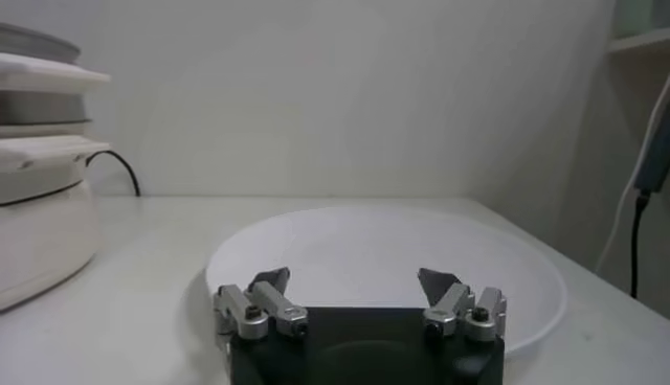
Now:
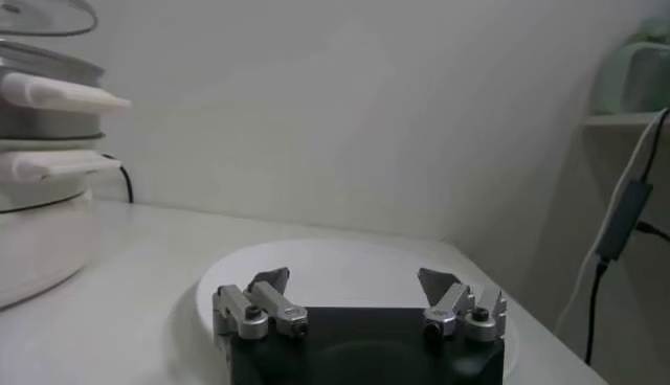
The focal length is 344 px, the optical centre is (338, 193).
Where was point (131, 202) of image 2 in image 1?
[138, 195]
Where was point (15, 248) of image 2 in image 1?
[10, 244]
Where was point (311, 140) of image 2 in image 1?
[313, 107]
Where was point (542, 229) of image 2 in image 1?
[569, 172]
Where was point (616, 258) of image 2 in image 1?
[657, 191]
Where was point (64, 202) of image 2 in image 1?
[58, 193]
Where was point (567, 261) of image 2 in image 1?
[599, 203]
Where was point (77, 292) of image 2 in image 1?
[87, 285]
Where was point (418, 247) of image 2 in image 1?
[438, 206]
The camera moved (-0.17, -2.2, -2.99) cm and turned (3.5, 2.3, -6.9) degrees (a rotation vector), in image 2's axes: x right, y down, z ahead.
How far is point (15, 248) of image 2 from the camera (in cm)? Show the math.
In image 1: (10, 244)
Lens distortion: small
With the camera's turn undone = (10, 244) rotated by (-3.5, -2.3, 6.9) degrees = (-25, 225)
Shift in x = -25 - 15 = -40 px
Pixels from centre = -25 - 338 = -363 px
Depth = (focal length × move right - pixels from centre × move ahead) / shift = (344 × (-0.17) - (-363) × (-2.99)) / (-40) = (-58.48 - 1085.37) / (-40) = -1143.85 / (-40) = 28.6 cm
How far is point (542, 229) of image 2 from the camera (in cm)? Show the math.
In image 1: (569, 172)
Lens distortion: small
With the camera's turn undone = (569, 172) rotated by (-3.5, -2.3, 6.9) degrees = (549, 220)
Shift in y = 220 - 229 = -9 px, too small to triangulate
Depth by eye ≈ 73.6 cm
